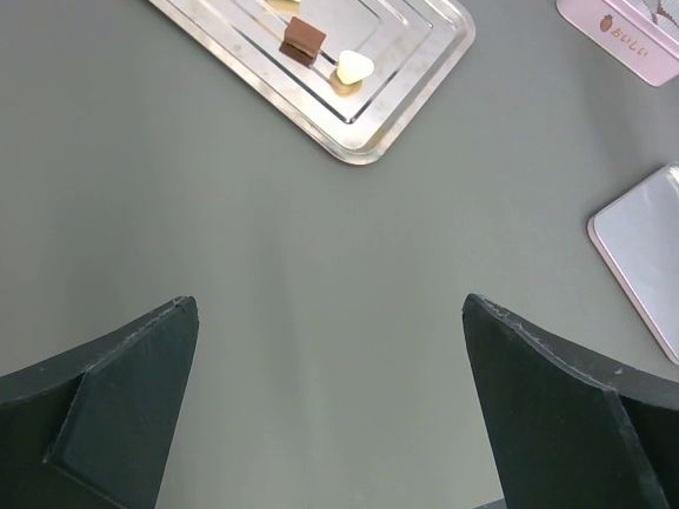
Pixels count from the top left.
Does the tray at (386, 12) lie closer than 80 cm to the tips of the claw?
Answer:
Yes
